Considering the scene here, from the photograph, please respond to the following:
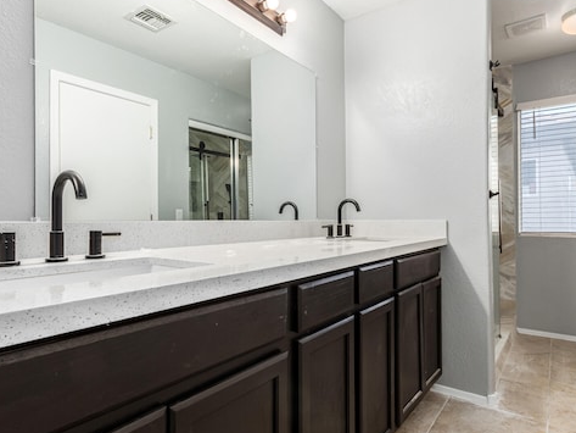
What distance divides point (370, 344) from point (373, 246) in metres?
0.37

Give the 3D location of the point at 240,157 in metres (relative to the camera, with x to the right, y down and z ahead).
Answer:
(-0.24, -0.29, 1.87)

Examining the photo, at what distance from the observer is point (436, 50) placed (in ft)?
7.70

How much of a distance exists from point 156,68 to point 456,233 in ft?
6.04

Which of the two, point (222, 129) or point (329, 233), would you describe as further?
point (329, 233)

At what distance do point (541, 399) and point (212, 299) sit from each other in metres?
2.34

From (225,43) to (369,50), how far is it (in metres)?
1.22

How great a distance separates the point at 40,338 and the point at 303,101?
81.6 inches

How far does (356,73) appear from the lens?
8.75 ft

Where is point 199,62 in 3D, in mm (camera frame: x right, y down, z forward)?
(-396, -679, 1667)

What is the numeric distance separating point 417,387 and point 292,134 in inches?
59.2

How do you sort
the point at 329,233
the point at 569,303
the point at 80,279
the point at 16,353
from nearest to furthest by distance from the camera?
the point at 16,353
the point at 80,279
the point at 329,233
the point at 569,303

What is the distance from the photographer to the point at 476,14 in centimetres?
221

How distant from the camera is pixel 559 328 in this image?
3.36m

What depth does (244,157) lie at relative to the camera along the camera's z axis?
1.89m

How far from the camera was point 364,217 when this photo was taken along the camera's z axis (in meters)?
2.61

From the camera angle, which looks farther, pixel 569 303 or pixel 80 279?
pixel 569 303

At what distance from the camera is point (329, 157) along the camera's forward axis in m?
2.52

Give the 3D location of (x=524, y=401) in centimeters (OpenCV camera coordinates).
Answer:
(135, 106, 217)

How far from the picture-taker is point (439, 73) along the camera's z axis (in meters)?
2.33

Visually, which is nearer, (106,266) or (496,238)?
(106,266)

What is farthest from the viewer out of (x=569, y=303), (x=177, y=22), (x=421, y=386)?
(x=569, y=303)

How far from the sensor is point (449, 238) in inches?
90.0
